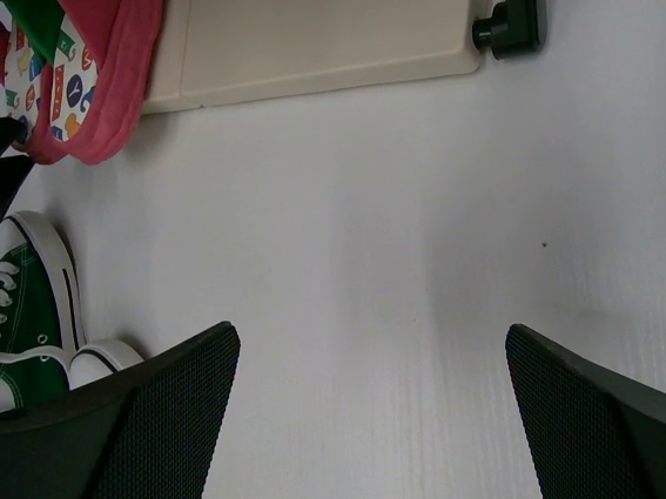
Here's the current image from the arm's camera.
In standard image coordinates, where y grows downward, which of the green sneaker seen at (40, 309) or the pink flip-flop seen at (108, 35) has the larger y value? Answer: the green sneaker
In pixel coordinates with the origin at the top-left and y increasing downward, which has the smaller y value: the pink flip-flop seen at (108, 35) or the green sneaker seen at (40, 309)? Answer: the pink flip-flop
